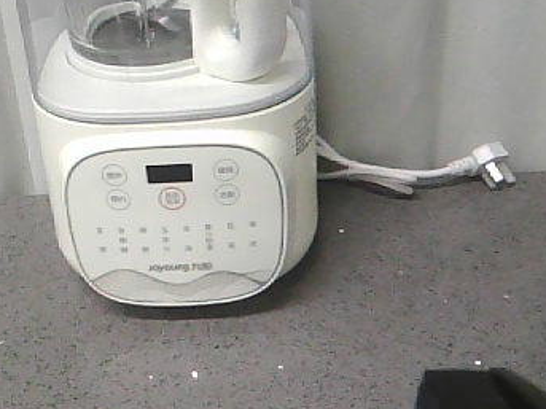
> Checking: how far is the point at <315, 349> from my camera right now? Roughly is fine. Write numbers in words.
Five hundred fifty-one millimetres
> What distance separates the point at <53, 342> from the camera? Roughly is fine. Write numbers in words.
Five hundred sixty-two millimetres
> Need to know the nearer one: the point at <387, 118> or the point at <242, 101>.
The point at <242, 101>
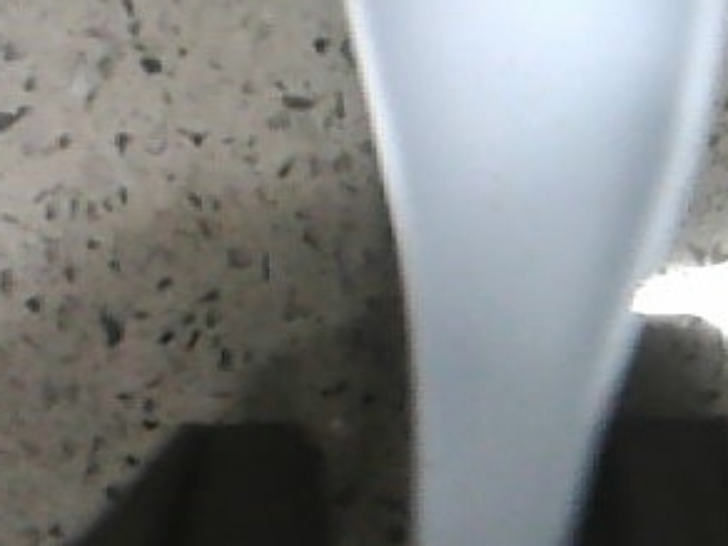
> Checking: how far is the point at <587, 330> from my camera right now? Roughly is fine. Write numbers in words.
One hundred four millimetres
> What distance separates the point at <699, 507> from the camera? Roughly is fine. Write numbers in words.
Eighty-eight millimetres
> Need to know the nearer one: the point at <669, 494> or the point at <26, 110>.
The point at <669, 494>
